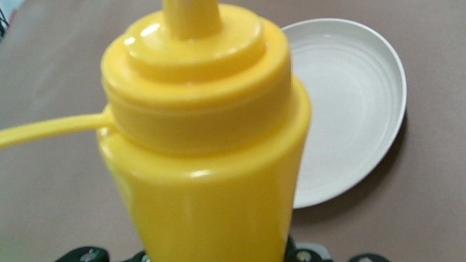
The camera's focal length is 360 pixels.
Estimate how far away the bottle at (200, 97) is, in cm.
6.9
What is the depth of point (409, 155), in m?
0.291
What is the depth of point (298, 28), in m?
0.388
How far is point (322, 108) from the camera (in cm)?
34.6
